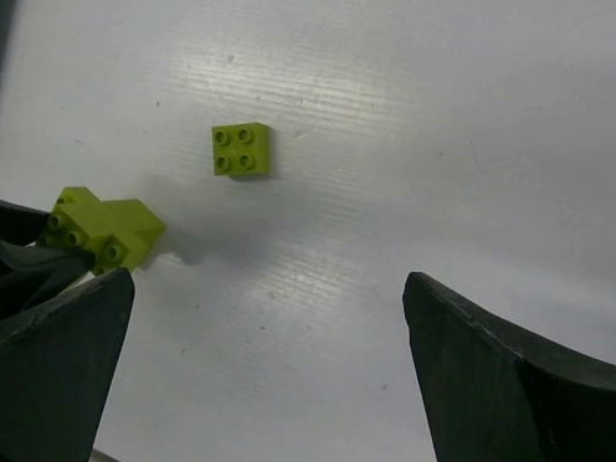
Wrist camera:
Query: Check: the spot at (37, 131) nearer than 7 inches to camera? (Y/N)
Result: N.
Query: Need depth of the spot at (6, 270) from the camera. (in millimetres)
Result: Roughly 201 millimetres.
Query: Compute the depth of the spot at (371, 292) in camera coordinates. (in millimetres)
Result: Roughly 308 millimetres.
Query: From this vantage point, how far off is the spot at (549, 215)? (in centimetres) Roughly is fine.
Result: Roughly 27 centimetres.
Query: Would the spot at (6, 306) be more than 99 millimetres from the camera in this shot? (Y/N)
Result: Y.
